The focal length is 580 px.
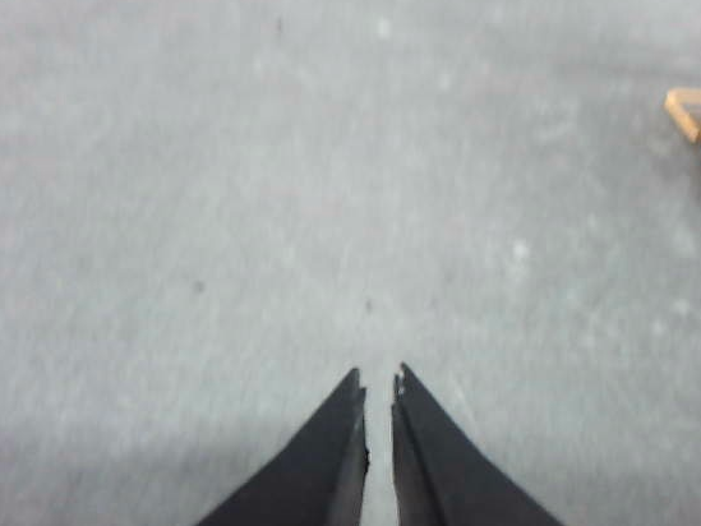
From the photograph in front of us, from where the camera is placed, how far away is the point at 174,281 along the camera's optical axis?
25.7cm

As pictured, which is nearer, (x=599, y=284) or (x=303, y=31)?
(x=599, y=284)

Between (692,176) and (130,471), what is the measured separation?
0.333 metres

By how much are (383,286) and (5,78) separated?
270mm

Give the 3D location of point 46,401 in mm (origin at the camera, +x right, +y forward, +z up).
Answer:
(-108, 216, -49)

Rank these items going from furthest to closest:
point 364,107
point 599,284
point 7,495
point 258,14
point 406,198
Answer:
point 258,14
point 364,107
point 406,198
point 599,284
point 7,495

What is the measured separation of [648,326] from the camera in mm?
257

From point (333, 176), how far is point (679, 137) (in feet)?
0.760

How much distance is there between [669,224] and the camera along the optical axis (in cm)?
30.8

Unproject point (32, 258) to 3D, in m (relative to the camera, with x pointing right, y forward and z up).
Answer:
(-0.138, 0.261, 0.002)

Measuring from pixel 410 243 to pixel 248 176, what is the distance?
0.095 meters

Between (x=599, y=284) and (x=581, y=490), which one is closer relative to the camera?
(x=581, y=490)

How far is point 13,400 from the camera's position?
0.705 ft

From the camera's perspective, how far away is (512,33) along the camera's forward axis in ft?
1.489

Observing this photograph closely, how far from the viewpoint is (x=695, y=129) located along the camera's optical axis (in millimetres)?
370

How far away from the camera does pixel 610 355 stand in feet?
0.804

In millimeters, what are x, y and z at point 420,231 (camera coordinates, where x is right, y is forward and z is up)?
(35, 290, 16)

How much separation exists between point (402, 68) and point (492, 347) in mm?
237

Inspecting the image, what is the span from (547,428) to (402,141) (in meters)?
0.188

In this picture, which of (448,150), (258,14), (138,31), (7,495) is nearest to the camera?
(7,495)

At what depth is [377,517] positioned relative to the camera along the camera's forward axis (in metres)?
0.194

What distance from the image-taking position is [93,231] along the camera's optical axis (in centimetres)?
27.4

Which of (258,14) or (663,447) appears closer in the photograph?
(663,447)
